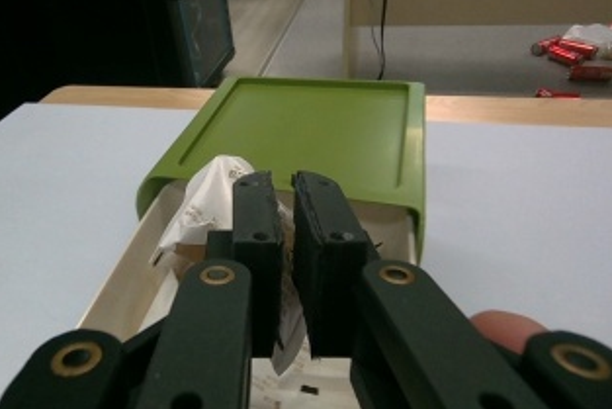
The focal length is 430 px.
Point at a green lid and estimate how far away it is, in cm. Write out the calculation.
Location: (329, 128)
Edges: (181, 135), (423, 168)
Size in the image = sqrt((423 - 181)^2 + (168 - 135)^2) = 244 px
True size: about 13.6 cm
Distance from the camera = focal length * true size / size in the image = 430 * 13.6 / 244 = 24.0 cm
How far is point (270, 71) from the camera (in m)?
2.063
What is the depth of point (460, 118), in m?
0.483
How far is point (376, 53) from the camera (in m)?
1.779
